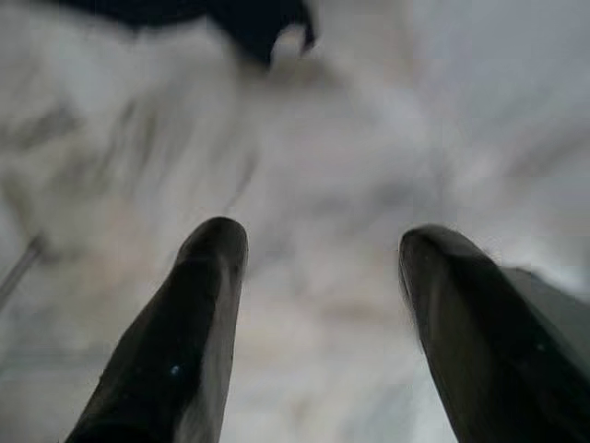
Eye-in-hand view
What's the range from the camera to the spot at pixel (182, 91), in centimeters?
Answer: 74.0 centimeters.
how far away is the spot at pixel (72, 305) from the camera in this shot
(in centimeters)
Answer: 79.7 centimeters.
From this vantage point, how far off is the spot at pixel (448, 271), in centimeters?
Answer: 7.5 centimeters.
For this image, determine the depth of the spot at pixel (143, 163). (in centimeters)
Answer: 75.5 centimeters.
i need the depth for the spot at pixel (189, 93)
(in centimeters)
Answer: 73.9 centimeters.
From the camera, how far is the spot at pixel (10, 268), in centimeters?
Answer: 81.8 centimeters.
